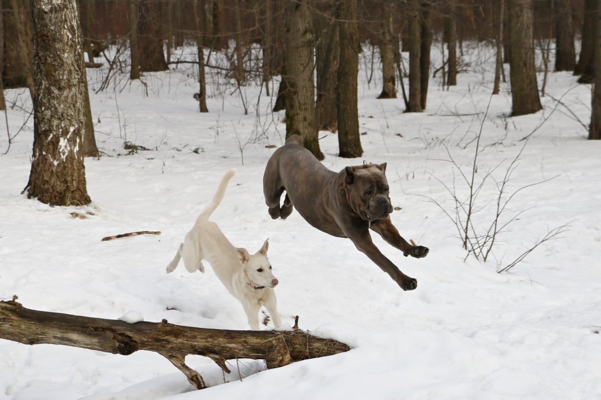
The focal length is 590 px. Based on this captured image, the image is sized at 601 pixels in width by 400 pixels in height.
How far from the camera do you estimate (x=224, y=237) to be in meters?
5.93

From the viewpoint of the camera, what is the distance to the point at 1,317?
357 cm

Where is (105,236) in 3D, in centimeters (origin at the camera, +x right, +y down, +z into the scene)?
(-255, 48, 777)

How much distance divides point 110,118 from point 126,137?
2253 millimetres

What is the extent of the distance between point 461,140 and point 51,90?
963 centimetres

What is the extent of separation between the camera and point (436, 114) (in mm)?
18281

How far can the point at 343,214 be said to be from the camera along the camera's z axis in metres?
4.18

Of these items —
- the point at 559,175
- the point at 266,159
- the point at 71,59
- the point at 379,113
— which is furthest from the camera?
the point at 379,113

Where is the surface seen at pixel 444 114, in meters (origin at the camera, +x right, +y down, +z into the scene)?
(4.51, -2.68, 18.48)

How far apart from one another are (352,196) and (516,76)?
13.6m

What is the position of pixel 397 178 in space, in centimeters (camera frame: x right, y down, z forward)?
(188, -41, 1148)

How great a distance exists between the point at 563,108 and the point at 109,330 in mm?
16592

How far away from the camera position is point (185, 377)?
13.4 feet

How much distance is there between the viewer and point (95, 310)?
572cm

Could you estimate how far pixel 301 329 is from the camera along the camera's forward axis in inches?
165

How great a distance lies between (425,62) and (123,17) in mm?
16523

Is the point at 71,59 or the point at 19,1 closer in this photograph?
the point at 71,59

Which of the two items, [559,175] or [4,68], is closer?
[559,175]

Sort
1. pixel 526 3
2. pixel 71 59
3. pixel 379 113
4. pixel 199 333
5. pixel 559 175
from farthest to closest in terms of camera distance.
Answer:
pixel 379 113, pixel 526 3, pixel 559 175, pixel 71 59, pixel 199 333

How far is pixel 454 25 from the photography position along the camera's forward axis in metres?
21.9

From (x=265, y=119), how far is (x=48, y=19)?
863 cm

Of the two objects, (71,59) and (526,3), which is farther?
(526,3)

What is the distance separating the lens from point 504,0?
19422 millimetres
